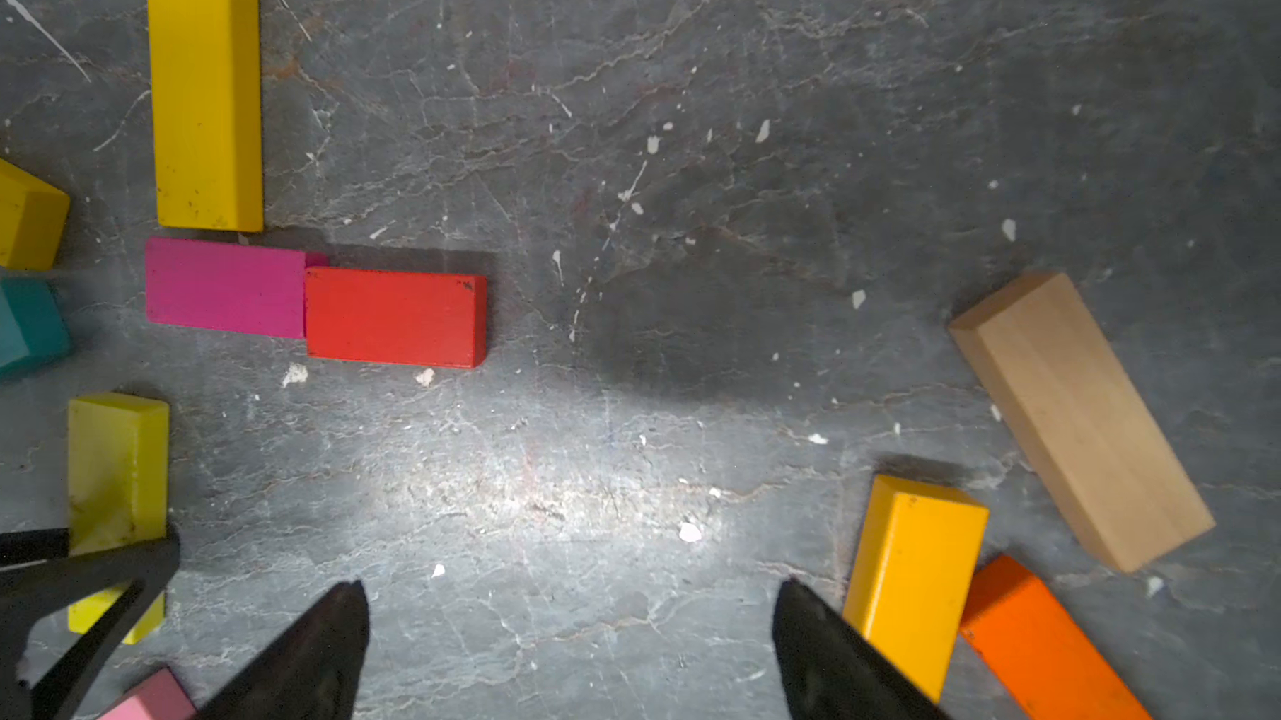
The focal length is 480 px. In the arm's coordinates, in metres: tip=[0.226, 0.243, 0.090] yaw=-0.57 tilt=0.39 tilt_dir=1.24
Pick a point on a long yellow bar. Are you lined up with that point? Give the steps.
Long yellow bar: pixel (206, 78)
Going straight down, the gripper lands at: (608, 460)
Error right in the picture: about -0.133 m
Error up in the picture: about 0.122 m
Picture right, in the arm's axes = (cos(yaw), sin(yaw)) = (cos(-0.57), sin(-0.57)) = (0.842, -0.540)
Picture up, in the arm's axes = (-sin(yaw), cos(yaw)) = (0.540, 0.842)
Move = error right * picture right + error up * picture up = -0.133 * (0.842, -0.540) + 0.122 * (0.540, 0.842) = (-0.046, 0.175) m
Goal = tip + move = (0.226, 0.243) + (-0.046, 0.175) = (0.180, 0.418) m
Distance to move = sqrt((-0.046)^2 + 0.175^2) = 0.181 m
Lined up (within 0.02 m)? 0.181 >= 0.02, so no
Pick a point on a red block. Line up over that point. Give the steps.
Red block: pixel (394, 315)
Going straight down, the gripper lands at: (608, 460)
Error right in the picture: about -0.072 m
Error up in the picture: about 0.049 m
Picture right, in the arm's axes = (cos(yaw), sin(yaw)) = (cos(-0.57), sin(-0.57)) = (0.842, -0.540)
Picture up, in the arm's axes = (-sin(yaw), cos(yaw)) = (0.540, 0.842)
Move = error right * picture right + error up * picture up = -0.072 * (0.842, -0.540) + 0.049 * (0.540, 0.842) = (-0.034, 0.080) m
Goal = tip + move = (0.226, 0.243) + (-0.034, 0.080) = (0.192, 0.323) m
Distance to move = sqrt((-0.034)^2 + 0.080^2) = 0.087 m
Lined up to begin with (within 0.02 m)? 0.087 >= 0.02, so no
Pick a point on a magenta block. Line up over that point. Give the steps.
Magenta block: pixel (225, 287)
Going straight down, the gripper lands at: (608, 460)
Error right in the picture: about -0.132 m
Error up in the picture: about 0.058 m
Picture right, in the arm's axes = (cos(yaw), sin(yaw)) = (cos(-0.57), sin(-0.57)) = (0.842, -0.540)
Picture up, in the arm's axes = (-sin(yaw), cos(yaw)) = (0.540, 0.842)
Move = error right * picture right + error up * picture up = -0.132 * (0.842, -0.540) + 0.058 * (0.540, 0.842) = (-0.080, 0.120) m
Goal = tip + move = (0.226, 0.243) + (-0.080, 0.120) = (0.146, 0.363) m
Distance to move = sqrt((-0.080)^2 + 0.120^2) = 0.144 m
Lined up to begin with (within 0.02 m)? 0.144 >= 0.02, so no
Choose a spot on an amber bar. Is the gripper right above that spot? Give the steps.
Amber bar: pixel (907, 583)
Going straight down, the gripper lands at: (608, 460)
Error right in the picture: about 0.100 m
Error up in the picture: about -0.032 m
Picture right, in the arm's axes = (cos(yaw), sin(yaw)) = (cos(-0.57), sin(-0.57)) = (0.842, -0.540)
Picture up, in the arm's axes = (-sin(yaw), cos(yaw)) = (0.540, 0.842)
Move = error right * picture right + error up * picture up = 0.100 * (0.842, -0.540) + (-0.032) * (0.540, 0.842) = (0.067, -0.081) m
Goal = tip + move = (0.226, 0.243) + (0.067, -0.081) = (0.293, 0.162) m
Distance to move = sqrt(0.067^2 + (-0.081)^2) = 0.105 m
Lined up (within 0.02 m)? 0.105 >= 0.02, so no
